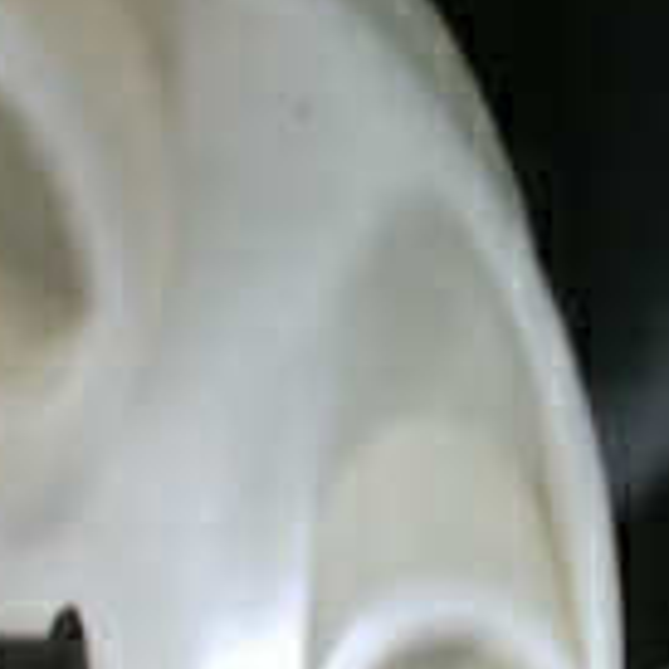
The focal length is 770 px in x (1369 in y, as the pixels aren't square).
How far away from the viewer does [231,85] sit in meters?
0.087

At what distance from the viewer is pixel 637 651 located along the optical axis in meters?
0.117

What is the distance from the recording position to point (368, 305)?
94 millimetres

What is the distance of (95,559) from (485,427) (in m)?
0.052

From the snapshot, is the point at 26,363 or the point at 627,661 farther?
the point at 627,661

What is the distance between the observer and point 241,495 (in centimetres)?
10.1

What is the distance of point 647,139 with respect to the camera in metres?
0.098

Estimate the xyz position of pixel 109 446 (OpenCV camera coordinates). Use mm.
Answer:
(-28, 8, 98)

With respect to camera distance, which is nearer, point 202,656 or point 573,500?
point 573,500

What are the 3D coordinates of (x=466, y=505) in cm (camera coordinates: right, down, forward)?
(1.6, 1.1, 9.1)

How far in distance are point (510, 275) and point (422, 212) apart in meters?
0.018

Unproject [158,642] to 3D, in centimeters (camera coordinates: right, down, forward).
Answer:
(-2.4, 2.3, 10.6)

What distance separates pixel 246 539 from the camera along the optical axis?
0.336 ft

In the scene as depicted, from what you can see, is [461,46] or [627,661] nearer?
[461,46]

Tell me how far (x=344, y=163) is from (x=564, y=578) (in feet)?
0.118

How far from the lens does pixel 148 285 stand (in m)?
0.093

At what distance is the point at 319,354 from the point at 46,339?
33 mm

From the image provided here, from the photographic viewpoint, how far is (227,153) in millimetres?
90

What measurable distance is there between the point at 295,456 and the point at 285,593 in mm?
12

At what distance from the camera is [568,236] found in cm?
10.2
